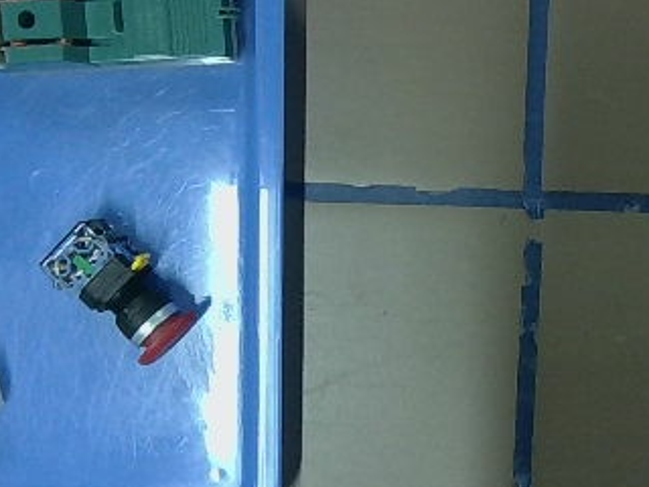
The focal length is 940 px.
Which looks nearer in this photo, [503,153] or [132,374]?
[503,153]

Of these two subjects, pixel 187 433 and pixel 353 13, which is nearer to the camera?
pixel 353 13

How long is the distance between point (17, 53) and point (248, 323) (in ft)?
0.584

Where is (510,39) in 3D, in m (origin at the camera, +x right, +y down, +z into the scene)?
(0.097, -0.106, 0.482)

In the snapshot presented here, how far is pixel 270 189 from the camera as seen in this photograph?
48.3 centimetres

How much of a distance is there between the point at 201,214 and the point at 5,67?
0.121 m

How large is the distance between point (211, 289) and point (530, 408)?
185 millimetres

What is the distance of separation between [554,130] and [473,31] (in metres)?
0.067

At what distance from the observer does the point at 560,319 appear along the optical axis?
498mm

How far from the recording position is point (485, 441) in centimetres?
51.1

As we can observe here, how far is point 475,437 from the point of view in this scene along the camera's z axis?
1.678 feet

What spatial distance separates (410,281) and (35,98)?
0.221m

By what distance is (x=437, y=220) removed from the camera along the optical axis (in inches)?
19.64

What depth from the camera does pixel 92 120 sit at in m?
0.513

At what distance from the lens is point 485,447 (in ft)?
1.679

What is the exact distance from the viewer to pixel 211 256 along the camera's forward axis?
0.515 metres

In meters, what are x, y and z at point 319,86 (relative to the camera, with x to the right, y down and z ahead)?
(-0.002, -0.083, 0.497)

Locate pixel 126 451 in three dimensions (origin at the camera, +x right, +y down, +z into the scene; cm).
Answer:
(-10.8, 11.5, 53.5)

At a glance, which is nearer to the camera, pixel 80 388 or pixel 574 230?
pixel 574 230

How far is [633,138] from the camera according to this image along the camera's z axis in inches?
18.93

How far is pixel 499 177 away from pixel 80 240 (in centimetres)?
21.9
